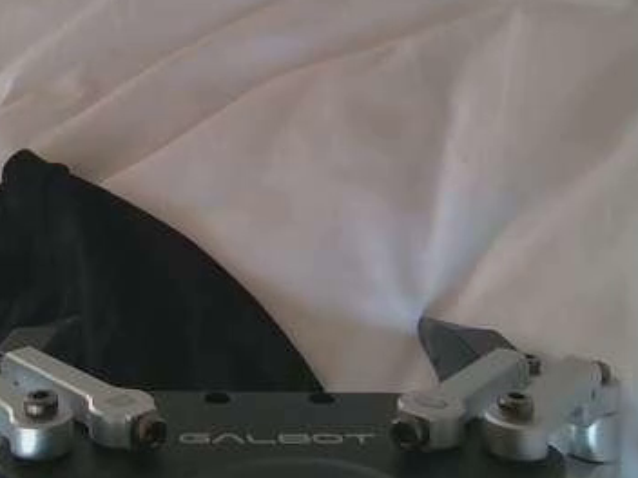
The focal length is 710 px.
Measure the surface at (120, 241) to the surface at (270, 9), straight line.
140 mm.
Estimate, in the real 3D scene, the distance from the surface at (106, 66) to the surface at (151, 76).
40 mm.
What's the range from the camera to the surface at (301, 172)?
266 mm.
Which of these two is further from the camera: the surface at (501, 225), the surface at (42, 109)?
The surface at (42, 109).
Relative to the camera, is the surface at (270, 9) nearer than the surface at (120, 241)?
Nope.
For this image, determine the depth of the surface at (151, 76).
335 mm.
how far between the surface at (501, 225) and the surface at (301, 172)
81 mm.
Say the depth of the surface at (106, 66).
358 mm.
